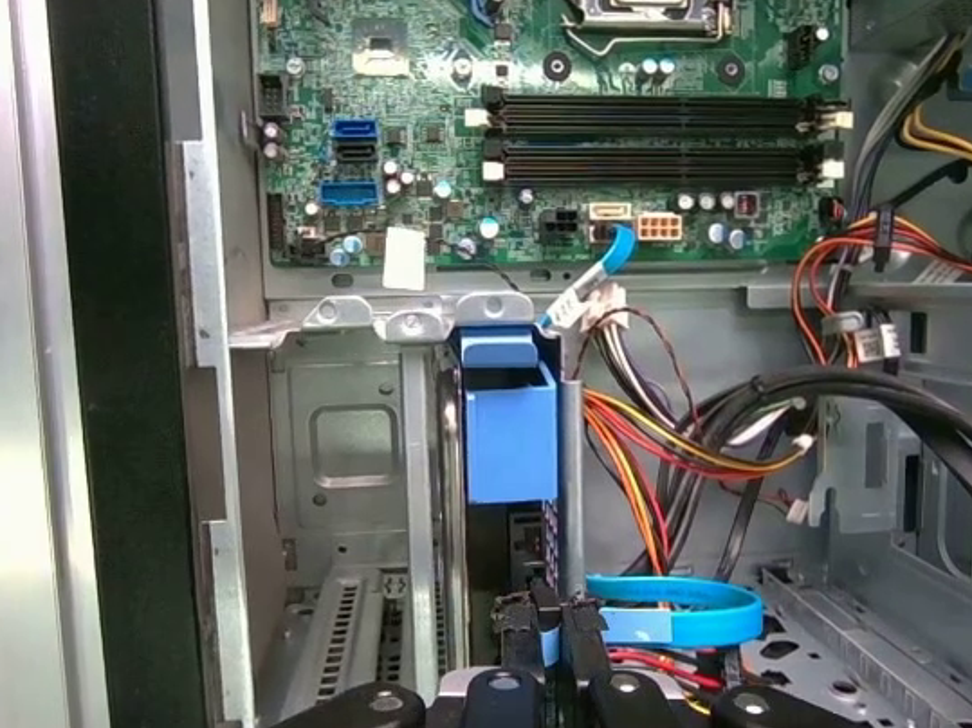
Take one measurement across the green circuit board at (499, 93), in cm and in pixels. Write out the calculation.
Real size ≈ 24.5 cm
Opposite edges: (258, 93), (841, 93)
Apparent size = 841 - 258 = 583 px
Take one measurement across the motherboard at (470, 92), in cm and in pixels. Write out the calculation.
Real size ≈ 24.6 cm
Opposite edges: (256, 95), (840, 88)
Apparent size = √((840 - 256)² + (95 - 88)²) = 584 px
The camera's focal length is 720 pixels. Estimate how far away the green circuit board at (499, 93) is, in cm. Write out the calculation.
Depth = focal length · real size / apparent size = 720 · 24.5 / 583 = 30.3 cm
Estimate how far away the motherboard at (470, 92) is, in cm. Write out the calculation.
Depth = focal length · real size / apparent size = 720 · 24.6 / 584 = 30.3 cm
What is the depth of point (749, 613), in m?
0.172
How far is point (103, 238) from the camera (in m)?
0.134
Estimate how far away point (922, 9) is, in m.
0.274
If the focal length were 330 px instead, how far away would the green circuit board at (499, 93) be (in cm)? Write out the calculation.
Depth = focal length · real size / apparent size = 330 · 24.5 / 583 = 13.9 cm
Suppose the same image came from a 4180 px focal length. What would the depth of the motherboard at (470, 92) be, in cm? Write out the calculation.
Depth = focal length · real size / apparent size = 4180 · 24.6 / 584 = 176.1 cm
